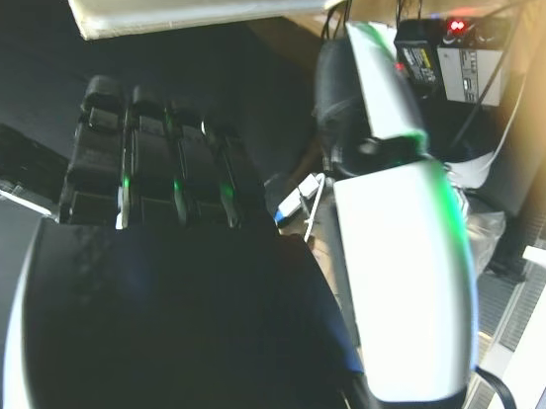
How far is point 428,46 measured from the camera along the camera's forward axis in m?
0.55

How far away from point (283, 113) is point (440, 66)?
0.53 m

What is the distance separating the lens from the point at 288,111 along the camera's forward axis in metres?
1.04

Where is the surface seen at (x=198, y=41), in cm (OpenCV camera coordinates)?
(-17.7, -38.6, 78.8)

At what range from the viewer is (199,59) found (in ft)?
2.62

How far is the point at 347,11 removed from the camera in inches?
27.78

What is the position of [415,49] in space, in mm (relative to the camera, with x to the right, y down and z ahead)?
(243, -264, 568)

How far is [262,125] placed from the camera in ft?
3.21

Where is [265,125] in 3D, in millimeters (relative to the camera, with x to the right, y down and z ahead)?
(-22, -233, 989)

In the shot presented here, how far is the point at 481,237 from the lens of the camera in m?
0.85

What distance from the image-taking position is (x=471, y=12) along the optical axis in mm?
497

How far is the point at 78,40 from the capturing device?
2.043 ft

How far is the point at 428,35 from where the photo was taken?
21.63 inches
